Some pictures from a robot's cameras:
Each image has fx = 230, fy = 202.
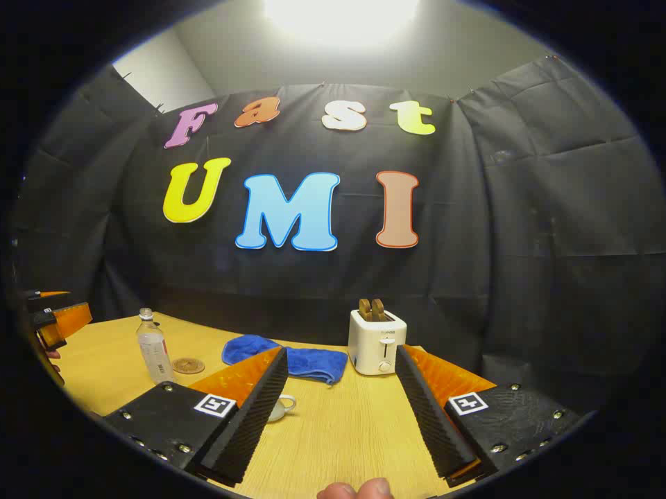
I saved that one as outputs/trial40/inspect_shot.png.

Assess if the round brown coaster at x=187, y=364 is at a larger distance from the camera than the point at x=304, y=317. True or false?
false
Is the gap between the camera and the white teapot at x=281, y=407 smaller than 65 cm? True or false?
true
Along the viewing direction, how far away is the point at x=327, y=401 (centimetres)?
35.1 cm
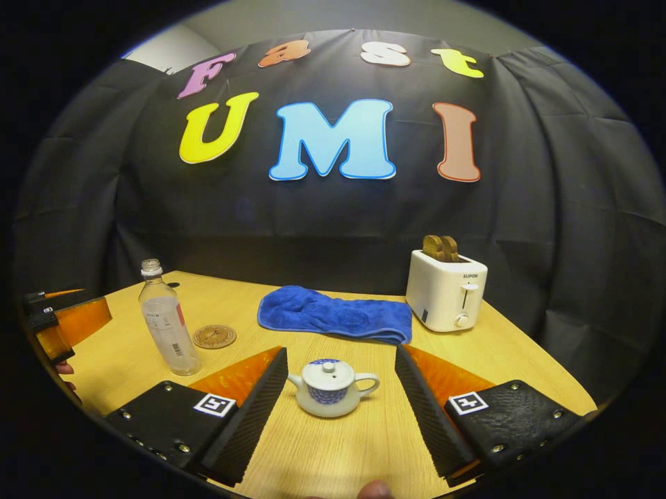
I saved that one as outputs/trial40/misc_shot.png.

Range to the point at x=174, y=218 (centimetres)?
66.4 cm
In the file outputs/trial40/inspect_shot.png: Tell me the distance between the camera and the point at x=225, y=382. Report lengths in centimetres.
8.4 cm
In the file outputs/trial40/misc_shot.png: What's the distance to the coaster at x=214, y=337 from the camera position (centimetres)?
36.1 cm
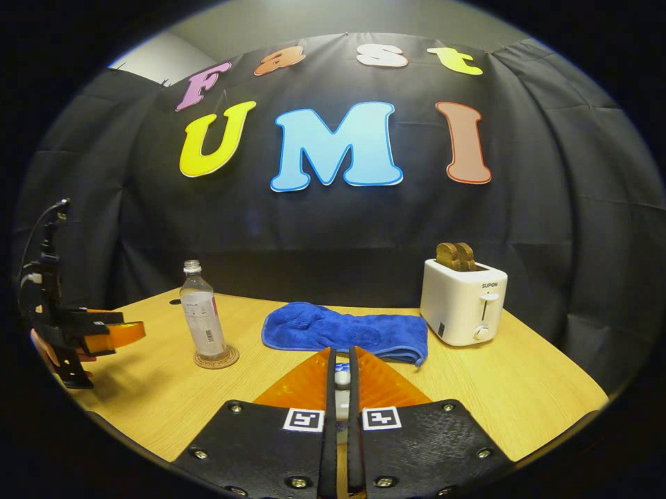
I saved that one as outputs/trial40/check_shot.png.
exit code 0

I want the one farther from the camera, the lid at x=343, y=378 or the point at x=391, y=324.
the point at x=391, y=324
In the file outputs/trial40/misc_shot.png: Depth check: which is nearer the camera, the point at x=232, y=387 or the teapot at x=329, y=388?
the point at x=232, y=387
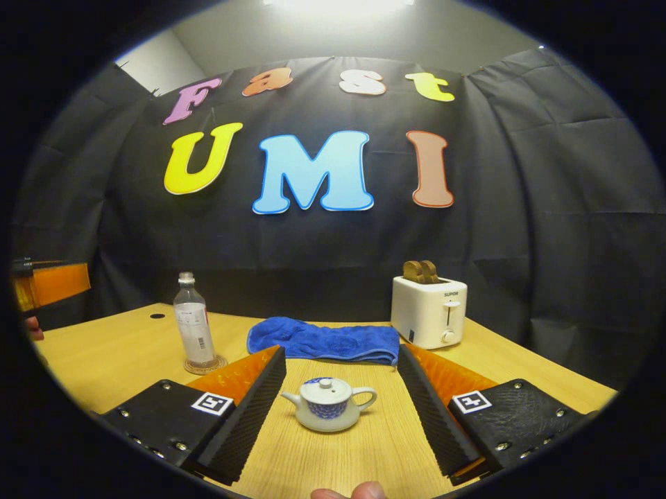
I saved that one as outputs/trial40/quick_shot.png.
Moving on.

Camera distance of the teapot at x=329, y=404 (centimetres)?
17.4 cm
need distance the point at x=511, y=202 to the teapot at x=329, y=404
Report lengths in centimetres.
78.9 cm
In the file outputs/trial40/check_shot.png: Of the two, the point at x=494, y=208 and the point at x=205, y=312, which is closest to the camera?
the point at x=205, y=312
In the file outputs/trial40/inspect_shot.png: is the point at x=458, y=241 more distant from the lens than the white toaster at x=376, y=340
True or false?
true
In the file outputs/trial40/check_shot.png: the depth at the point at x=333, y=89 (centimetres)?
53.1 cm
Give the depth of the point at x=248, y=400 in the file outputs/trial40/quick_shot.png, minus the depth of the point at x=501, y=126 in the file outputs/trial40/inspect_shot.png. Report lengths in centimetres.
-48.3 cm
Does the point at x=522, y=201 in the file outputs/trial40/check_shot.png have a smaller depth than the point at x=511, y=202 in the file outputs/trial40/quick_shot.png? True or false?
true
